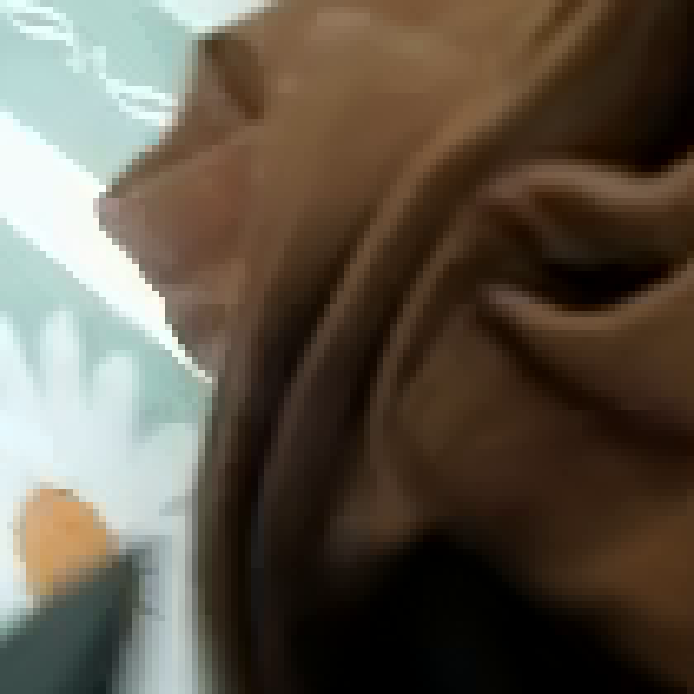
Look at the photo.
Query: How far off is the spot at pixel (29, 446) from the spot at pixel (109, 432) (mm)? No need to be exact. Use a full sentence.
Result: The real-world distance between the spot at pixel (109, 432) and the spot at pixel (29, 446) is approximately 31 mm.
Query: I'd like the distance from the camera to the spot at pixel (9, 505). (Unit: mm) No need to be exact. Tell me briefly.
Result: The depth of the spot at pixel (9, 505) is 384 mm.
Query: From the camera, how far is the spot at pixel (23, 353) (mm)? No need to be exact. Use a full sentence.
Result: The camera is separated from the spot at pixel (23, 353) by 364 mm.
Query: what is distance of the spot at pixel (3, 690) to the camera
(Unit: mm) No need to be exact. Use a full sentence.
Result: Relative to the camera, the spot at pixel (3, 690) sits at a depth of 143 mm.
